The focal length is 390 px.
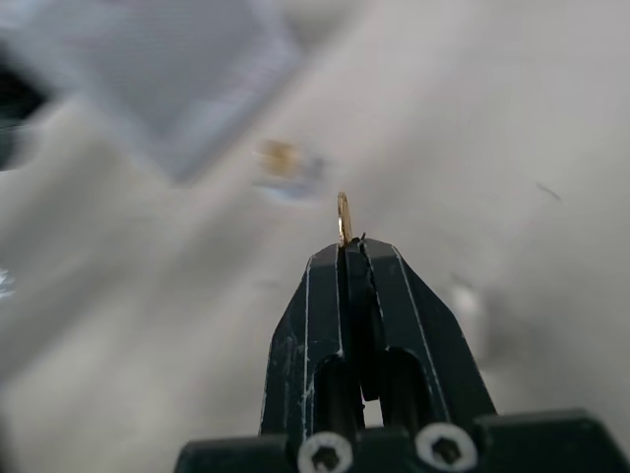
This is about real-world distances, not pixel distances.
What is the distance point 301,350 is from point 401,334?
0.052 feet

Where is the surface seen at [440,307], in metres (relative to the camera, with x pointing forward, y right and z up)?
(0.066, 0.022, -0.012)

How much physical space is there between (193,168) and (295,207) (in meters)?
0.108

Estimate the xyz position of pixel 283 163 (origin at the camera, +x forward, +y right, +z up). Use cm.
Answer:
(25.2, -1.7, 4.6)

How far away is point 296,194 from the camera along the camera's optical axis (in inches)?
9.41

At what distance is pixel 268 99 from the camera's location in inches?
12.56

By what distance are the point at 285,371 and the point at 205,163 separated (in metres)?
0.258

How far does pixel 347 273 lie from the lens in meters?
0.076

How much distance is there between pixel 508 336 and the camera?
15.1 centimetres

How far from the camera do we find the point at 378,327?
0.065m

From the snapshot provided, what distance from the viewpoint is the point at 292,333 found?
0.213 feet

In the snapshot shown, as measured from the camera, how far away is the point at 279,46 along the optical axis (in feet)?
1.083

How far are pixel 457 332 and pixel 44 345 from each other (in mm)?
261

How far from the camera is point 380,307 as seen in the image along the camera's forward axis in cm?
6.5

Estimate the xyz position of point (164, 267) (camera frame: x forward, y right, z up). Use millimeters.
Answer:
(242, -90, -20)

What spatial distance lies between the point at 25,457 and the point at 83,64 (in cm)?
22.8

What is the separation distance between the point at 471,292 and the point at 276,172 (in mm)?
145

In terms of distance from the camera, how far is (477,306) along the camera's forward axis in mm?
161
